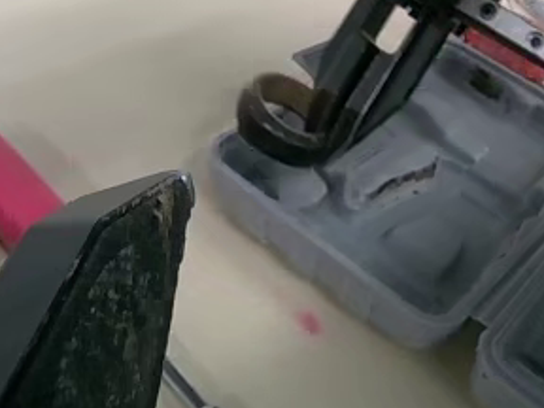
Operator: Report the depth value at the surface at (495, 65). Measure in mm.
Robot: The depth of the surface at (495, 65) is 392 mm.
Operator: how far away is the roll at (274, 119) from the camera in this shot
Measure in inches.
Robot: The roll at (274, 119) has a depth from the camera of 11.4 in.
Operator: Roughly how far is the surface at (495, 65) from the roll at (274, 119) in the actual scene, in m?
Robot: Going straight from the surface at (495, 65) to the roll at (274, 119) covers 0.164 m.
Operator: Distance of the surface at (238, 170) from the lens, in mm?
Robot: The range from the camera to the surface at (238, 170) is 296 mm.
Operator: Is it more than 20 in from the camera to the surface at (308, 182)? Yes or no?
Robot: No
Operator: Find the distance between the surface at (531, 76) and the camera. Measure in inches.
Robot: The depth of the surface at (531, 76) is 16.4 in.
